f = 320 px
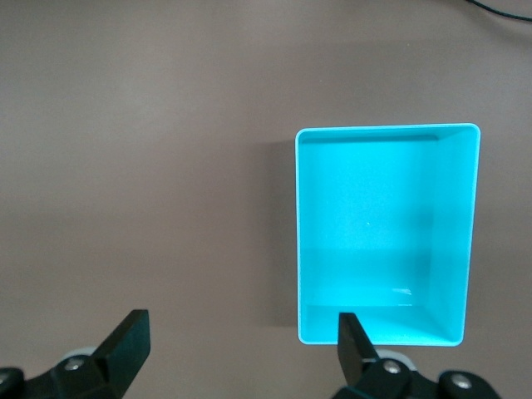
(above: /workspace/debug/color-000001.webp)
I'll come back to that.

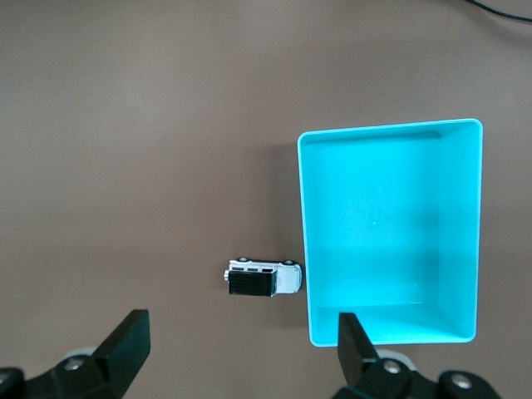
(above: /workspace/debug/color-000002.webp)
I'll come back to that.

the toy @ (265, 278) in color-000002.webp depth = 0.527 m
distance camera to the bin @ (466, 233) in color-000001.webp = 0.462 m
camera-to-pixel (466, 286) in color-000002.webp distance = 0.474 m
